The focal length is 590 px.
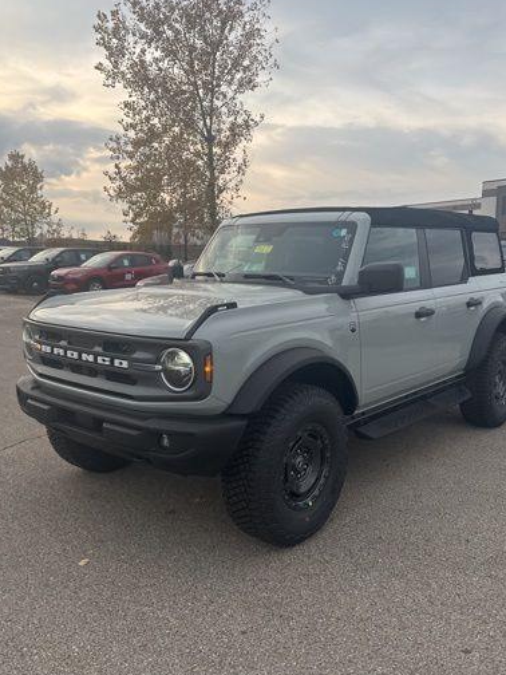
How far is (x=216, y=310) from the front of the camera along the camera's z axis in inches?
116

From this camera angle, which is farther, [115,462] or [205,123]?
[205,123]

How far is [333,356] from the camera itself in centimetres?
347

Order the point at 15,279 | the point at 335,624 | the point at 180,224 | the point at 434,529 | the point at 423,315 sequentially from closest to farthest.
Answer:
the point at 335,624
the point at 434,529
the point at 423,315
the point at 15,279
the point at 180,224

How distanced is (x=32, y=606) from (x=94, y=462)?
1459mm

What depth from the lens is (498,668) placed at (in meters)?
2.30

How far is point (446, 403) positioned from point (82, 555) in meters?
2.84

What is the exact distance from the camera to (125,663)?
7.89 feet

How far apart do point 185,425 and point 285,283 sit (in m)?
1.35

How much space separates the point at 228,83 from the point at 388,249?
18648mm

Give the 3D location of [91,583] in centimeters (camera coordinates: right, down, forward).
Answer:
(-80, 121, 297)

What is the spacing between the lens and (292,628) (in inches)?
102

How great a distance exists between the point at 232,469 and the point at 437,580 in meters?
1.16

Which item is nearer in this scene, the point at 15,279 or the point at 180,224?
the point at 15,279

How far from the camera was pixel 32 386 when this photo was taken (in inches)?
145

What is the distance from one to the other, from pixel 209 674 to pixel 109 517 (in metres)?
1.51

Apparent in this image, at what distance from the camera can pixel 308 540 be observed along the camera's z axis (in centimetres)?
335

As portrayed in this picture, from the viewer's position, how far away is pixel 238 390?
2963mm

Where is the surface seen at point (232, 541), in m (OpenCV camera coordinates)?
(-0.11, 1.14, 3.34)

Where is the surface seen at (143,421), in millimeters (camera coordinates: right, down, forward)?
(-529, 406, 2903)

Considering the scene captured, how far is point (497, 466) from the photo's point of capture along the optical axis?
440cm

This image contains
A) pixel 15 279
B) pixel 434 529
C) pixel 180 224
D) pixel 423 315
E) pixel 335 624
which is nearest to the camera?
pixel 335 624
